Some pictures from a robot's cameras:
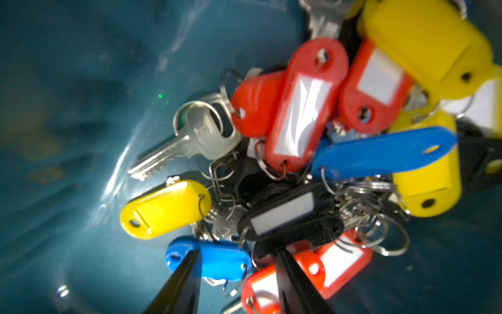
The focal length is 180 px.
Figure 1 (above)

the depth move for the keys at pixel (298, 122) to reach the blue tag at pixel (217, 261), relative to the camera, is farther
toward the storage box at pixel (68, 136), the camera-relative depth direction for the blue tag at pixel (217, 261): closer
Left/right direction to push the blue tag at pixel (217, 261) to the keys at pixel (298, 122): right.
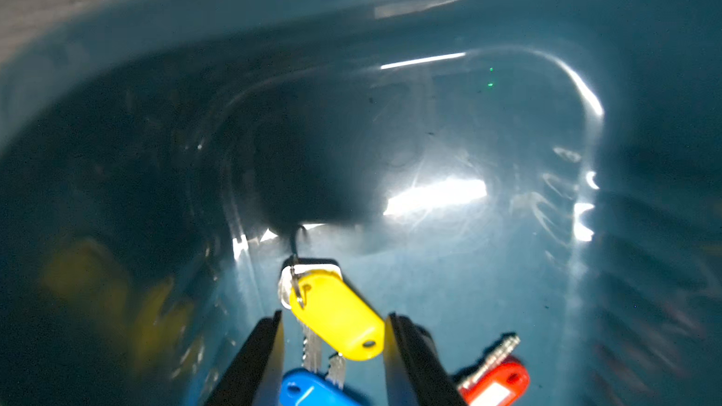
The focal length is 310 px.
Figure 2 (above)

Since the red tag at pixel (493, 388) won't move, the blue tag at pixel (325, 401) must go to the right in the image to meet it.
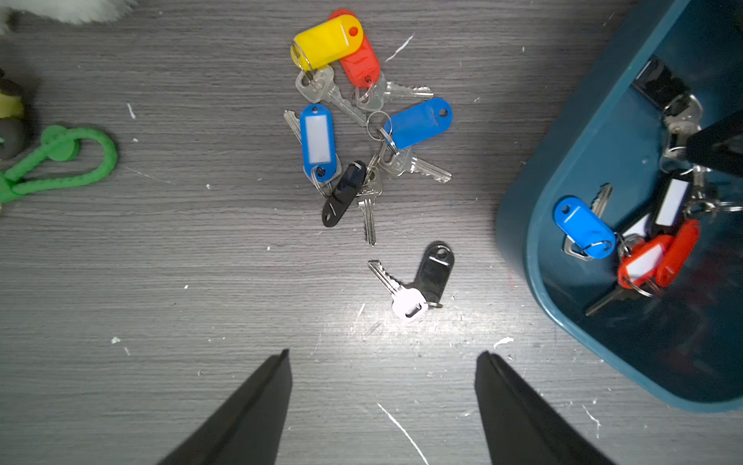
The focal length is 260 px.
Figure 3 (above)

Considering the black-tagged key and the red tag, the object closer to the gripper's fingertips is the black-tagged key.
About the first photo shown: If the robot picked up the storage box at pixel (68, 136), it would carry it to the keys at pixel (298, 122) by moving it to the right in the frame.
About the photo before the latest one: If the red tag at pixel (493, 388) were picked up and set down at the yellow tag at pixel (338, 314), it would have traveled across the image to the left.
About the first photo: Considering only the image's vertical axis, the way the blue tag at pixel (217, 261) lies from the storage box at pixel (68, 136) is down.
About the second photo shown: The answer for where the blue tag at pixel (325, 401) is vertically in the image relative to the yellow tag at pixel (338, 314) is down.
